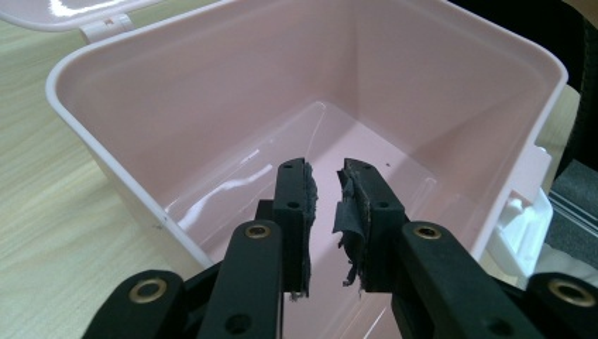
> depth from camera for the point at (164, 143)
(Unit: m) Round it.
0.19 meters.
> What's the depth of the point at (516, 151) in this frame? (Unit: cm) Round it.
13 centimeters.
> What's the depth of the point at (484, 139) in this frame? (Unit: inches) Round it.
9 inches.
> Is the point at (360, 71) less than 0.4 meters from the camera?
Yes.
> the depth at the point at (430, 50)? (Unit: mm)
220 millimeters.
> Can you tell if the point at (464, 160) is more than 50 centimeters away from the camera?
No.
